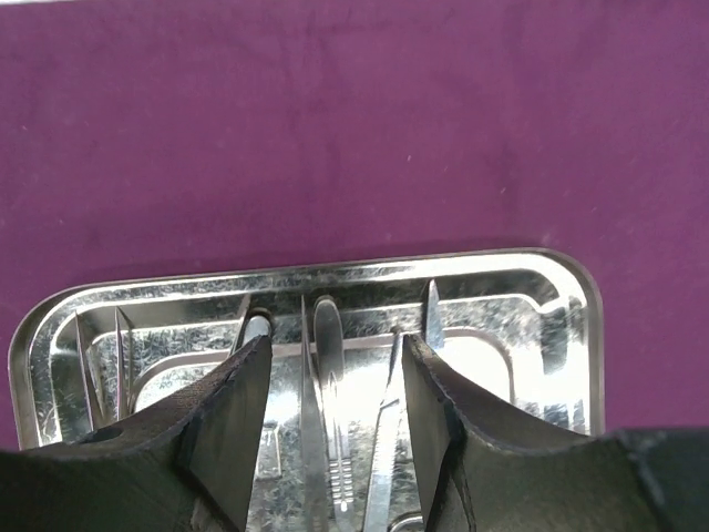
Query: Which is closer to the camera if you compare the spot at x=6, y=205 and the spot at x=691, y=142?
Result: the spot at x=6, y=205
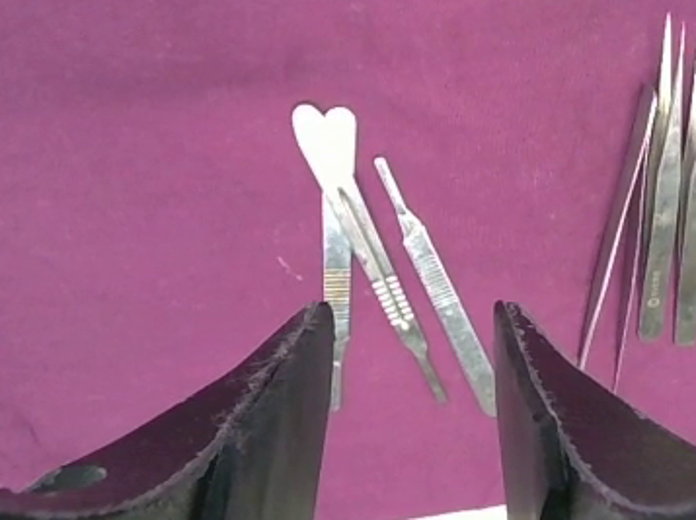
Query: Which is closer to the camera if you compare the spot at x=174, y=0 and the spot at x=133, y=396?
Result: the spot at x=174, y=0
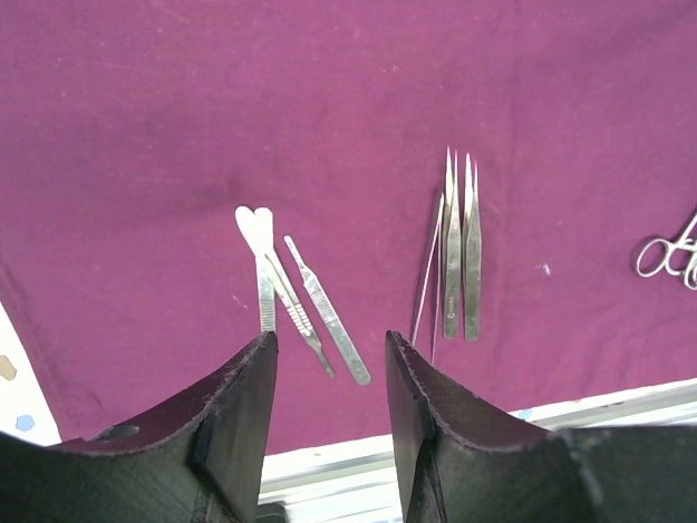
Query: Which is closer to the camera if you compare the spot at x=316, y=290 and the spot at x=39, y=114?
Result: the spot at x=39, y=114
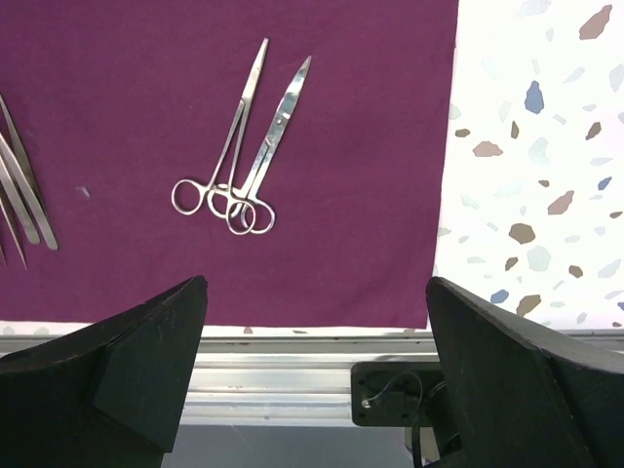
Query: Which is closer to the camera if you compare the spot at x=508, y=233 and the spot at x=525, y=19?
Result: the spot at x=525, y=19
